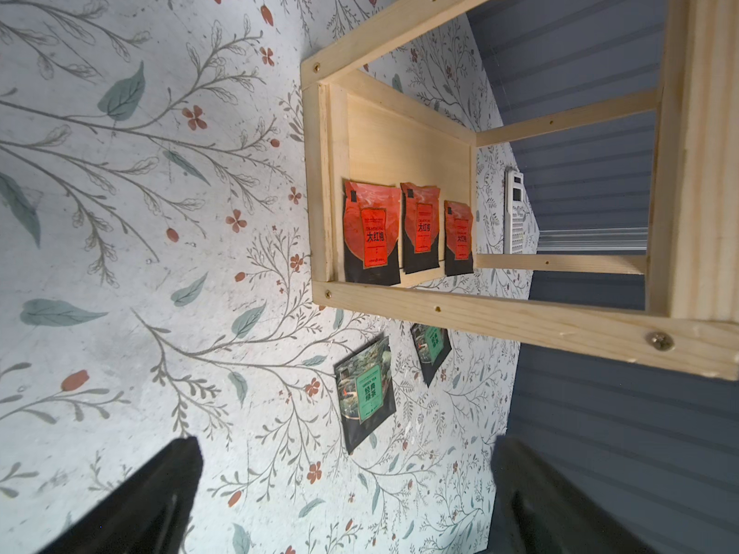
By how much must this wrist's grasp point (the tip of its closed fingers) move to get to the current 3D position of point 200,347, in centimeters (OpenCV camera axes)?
(-10.1, -0.8, 9.6)

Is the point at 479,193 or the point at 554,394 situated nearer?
the point at 479,193

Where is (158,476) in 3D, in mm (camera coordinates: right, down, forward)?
(-52, 46, 72)

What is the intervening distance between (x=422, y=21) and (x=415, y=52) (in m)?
0.23

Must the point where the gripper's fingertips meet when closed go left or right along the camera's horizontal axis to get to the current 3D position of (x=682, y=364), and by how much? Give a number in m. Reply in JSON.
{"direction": "right", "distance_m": 0.127}

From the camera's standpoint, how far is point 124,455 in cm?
16.1

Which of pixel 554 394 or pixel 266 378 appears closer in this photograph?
pixel 266 378

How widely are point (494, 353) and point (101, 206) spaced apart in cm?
65.1

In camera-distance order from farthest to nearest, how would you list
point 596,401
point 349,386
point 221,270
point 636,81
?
1. point 596,401
2. point 636,81
3. point 349,386
4. point 221,270

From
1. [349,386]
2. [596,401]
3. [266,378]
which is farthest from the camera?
[596,401]

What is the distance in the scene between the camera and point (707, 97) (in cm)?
11.8

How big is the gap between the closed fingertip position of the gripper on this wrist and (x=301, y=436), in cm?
19.1

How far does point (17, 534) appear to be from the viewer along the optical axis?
129mm

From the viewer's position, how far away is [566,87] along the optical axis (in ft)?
1.82

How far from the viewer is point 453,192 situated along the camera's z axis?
0.41m

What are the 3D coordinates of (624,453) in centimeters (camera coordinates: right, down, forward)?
(50.4, 32.9, 66.6)

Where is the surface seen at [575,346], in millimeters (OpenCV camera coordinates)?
(93, 30, 151)

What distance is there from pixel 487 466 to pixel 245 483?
57.3cm

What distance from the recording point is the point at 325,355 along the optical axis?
280 mm

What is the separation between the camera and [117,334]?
6.14 inches

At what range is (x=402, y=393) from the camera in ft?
1.26

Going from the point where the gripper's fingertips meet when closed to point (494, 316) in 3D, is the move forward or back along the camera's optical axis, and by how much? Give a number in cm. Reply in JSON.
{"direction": "forward", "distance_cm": 7.7}

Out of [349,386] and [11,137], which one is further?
[349,386]

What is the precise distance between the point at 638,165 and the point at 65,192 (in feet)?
2.83

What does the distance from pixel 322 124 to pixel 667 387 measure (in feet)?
2.72

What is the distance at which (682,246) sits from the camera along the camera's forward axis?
125 millimetres

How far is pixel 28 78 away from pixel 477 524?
79.8 cm
